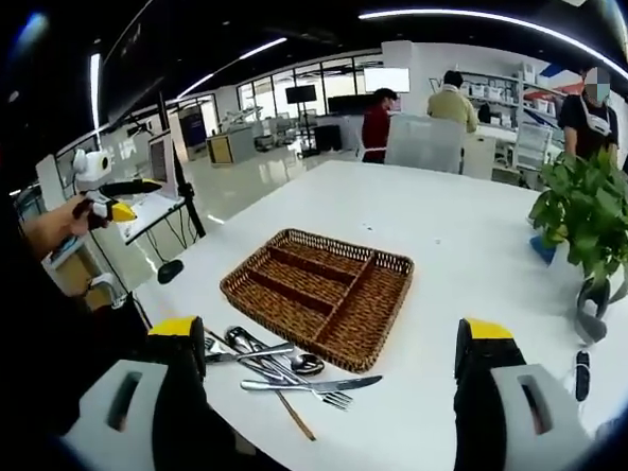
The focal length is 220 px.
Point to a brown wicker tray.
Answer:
(321, 293)

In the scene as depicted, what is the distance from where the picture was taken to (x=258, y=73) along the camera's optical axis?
5289 millimetres

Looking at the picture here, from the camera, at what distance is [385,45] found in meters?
3.964

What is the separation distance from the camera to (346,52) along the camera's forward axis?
4.664 meters

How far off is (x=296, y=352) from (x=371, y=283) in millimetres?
215

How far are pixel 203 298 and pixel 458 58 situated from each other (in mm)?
6055

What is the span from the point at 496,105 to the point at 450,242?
17.123ft

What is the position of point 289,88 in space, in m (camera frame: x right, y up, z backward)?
(-0.556, 2.984, -3.862)

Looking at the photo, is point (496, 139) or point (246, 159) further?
point (246, 159)

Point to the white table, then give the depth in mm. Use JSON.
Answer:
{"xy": [442, 250], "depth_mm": 511}

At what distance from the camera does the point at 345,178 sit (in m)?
1.008

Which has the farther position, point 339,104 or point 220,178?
point 339,104

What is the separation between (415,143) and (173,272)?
4.205 feet

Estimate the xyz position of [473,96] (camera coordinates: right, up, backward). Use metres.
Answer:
(3.414, 2.976, -3.207)

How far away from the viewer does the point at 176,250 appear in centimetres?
228.5

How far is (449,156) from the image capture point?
38.22 inches

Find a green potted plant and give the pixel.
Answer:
(592, 225)

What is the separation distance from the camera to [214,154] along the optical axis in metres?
5.173

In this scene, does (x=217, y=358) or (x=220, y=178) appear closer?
(x=217, y=358)

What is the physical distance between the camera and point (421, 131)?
41.32 inches
